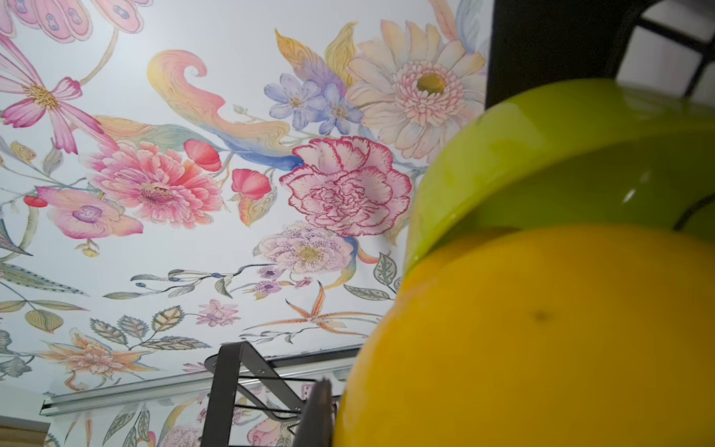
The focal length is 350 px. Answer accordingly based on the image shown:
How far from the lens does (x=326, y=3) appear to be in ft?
0.724

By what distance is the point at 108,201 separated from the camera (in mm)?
340

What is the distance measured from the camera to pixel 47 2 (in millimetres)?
200

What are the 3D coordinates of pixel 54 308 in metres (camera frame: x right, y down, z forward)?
(-0.440, 0.115, 0.491)

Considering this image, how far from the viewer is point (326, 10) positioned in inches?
8.84

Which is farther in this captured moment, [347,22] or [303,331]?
[303,331]

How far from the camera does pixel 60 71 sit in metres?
0.234

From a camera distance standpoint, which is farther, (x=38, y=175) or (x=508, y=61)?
(x=38, y=175)

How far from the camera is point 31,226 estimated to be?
13.87 inches

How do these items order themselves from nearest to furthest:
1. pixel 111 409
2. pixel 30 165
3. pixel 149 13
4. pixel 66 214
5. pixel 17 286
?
pixel 149 13, pixel 30 165, pixel 66 214, pixel 17 286, pixel 111 409

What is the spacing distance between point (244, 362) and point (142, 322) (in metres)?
0.400

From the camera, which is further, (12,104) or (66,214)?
(66,214)

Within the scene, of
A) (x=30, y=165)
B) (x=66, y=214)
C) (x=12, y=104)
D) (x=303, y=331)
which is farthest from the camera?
(x=303, y=331)

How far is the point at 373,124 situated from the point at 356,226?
5.72 inches

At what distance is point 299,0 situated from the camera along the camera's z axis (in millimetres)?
218

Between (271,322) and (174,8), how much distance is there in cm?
48.7

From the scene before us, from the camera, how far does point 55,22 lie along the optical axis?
0.686 ft

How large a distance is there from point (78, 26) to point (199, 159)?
0.408 feet

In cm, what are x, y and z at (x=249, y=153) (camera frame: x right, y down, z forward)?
(-10.0, -6.1, 31.4)

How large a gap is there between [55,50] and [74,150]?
3.57 inches

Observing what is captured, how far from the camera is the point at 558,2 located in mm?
111

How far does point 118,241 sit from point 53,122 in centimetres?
16.1

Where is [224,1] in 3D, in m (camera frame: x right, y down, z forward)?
(-0.086, -0.134, 0.214)
